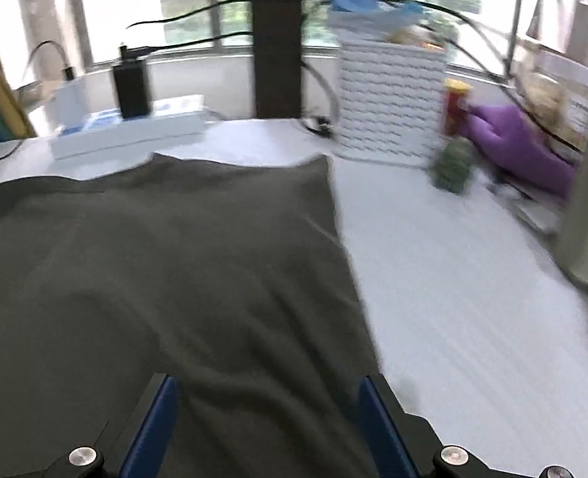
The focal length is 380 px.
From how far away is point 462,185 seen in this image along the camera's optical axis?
0.30 m

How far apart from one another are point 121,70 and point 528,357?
1.451ft

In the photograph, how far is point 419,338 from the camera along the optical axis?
7.55 inches

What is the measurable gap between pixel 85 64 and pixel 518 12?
2327mm

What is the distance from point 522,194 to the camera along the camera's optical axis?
0.938 ft

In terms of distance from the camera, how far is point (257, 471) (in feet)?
0.40

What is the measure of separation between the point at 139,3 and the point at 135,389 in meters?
2.05

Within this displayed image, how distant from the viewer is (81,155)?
1.251 feet

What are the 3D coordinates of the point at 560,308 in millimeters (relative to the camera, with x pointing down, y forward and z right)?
(39, 203, 179)

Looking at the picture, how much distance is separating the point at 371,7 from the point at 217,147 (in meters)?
0.20

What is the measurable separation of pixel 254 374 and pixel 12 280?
0.669 feet

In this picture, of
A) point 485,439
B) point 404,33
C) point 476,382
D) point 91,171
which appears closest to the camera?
point 485,439

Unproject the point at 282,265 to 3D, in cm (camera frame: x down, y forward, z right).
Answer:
(1.4, 20.6, -0.6)

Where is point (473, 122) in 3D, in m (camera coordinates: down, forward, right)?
(-0.122, 0.341, 0.182)

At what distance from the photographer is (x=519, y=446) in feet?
0.45

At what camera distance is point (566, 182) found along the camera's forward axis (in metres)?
0.27

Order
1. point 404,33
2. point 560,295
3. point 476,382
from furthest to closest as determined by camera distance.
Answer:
point 404,33
point 560,295
point 476,382

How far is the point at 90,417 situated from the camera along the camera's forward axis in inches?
5.70

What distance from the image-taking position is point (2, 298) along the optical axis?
0.683 feet

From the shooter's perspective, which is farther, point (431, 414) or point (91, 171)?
point (91, 171)

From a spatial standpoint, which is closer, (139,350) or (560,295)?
(139,350)

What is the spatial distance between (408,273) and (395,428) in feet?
0.52

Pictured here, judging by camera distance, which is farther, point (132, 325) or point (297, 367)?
point (132, 325)
